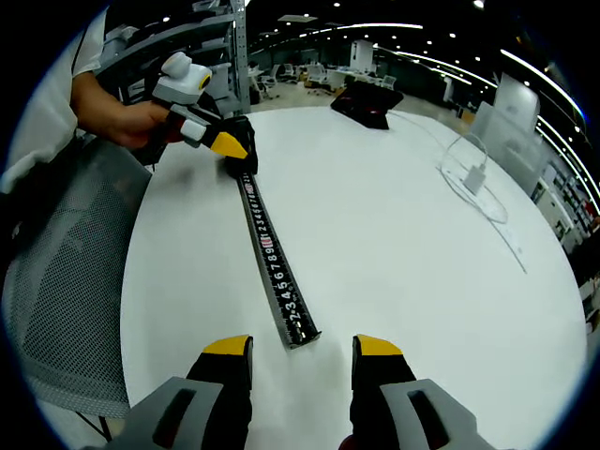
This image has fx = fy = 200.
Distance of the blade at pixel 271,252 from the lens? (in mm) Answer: Depth: 184 millimeters.
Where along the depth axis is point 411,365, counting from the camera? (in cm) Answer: About 13.0 centimeters from the camera.
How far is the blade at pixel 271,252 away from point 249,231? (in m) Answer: Close to 0.047 meters.
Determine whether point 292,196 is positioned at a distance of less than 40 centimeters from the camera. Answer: Yep
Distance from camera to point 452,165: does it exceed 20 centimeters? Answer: Yep
